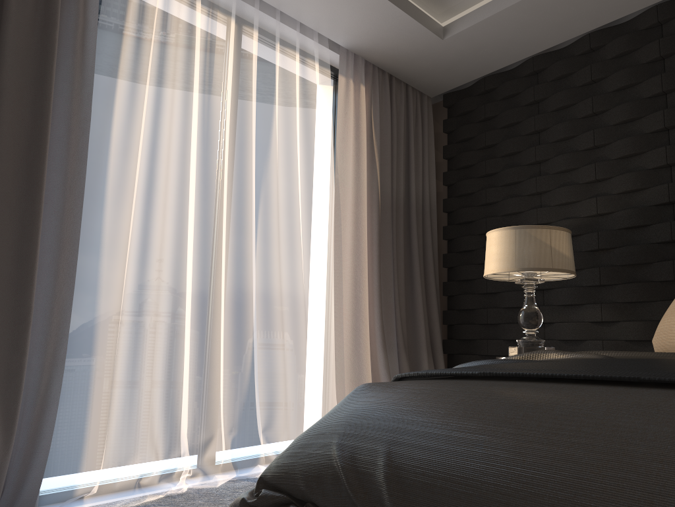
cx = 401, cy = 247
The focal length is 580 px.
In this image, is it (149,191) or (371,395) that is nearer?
(371,395)

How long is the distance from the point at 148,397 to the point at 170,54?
5.13 ft

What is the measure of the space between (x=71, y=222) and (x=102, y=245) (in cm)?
19

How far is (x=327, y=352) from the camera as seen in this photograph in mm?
3368

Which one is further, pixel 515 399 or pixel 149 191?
pixel 149 191

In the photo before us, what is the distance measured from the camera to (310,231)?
337cm

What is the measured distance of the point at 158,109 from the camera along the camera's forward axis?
2667 millimetres

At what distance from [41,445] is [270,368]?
44.9 inches

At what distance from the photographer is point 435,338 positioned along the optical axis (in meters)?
3.95

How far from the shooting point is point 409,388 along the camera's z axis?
4.38 ft

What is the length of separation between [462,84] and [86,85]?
8.29 feet

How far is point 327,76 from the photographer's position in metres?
3.57

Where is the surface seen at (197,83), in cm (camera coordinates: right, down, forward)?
(-98, -79, 279)

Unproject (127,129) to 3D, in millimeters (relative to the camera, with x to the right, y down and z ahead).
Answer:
(-1192, -513, 2526)

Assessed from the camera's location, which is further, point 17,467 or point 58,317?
point 58,317

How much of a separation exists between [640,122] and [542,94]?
2.27 feet

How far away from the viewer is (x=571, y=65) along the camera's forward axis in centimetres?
351

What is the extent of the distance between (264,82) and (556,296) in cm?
206

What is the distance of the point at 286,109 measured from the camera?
10.8 ft

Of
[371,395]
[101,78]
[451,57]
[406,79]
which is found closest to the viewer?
[371,395]

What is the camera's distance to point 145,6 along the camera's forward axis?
263 cm

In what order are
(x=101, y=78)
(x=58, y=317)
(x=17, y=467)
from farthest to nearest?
(x=101, y=78) → (x=58, y=317) → (x=17, y=467)

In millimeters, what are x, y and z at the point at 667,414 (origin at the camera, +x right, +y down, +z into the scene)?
(395, 248, 862)
